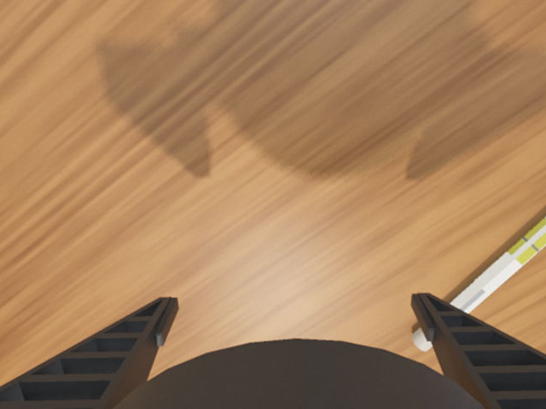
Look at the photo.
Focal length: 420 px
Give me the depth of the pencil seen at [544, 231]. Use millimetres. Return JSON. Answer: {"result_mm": 170}
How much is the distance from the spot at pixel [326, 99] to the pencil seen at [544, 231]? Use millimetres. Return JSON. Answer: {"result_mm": 108}
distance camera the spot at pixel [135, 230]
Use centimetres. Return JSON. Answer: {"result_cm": 19.3}
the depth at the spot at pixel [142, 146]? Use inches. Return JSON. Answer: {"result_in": 7.1}
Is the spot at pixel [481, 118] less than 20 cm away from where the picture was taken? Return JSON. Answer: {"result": true}
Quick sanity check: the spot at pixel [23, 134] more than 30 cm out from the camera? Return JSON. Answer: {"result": false}
